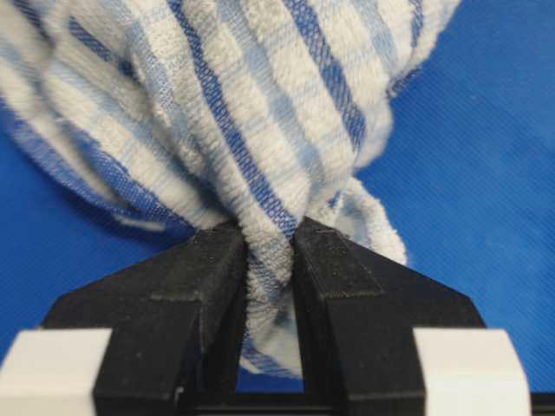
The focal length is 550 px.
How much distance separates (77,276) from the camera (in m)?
0.166

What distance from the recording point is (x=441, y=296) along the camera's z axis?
0.090 metres

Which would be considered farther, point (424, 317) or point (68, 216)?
point (68, 216)

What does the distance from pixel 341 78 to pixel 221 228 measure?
0.149ft

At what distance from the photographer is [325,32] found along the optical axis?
0.368ft

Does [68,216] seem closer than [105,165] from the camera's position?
No

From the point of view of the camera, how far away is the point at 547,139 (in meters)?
0.171

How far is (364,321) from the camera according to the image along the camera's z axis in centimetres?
8.3

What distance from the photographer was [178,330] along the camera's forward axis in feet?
0.261

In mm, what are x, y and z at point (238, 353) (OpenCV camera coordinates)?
(-7, 36, 134)

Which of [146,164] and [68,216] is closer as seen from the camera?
[146,164]

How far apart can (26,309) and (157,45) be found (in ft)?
0.309

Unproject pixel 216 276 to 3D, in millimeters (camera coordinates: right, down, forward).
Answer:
(-9, 13, 101)

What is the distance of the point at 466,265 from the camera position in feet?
0.546

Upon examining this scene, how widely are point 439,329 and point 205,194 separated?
0.078 meters

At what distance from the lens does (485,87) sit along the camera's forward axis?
173 mm

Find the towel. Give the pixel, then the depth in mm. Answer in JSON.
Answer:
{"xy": [235, 113], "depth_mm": 117}

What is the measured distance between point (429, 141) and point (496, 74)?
30mm
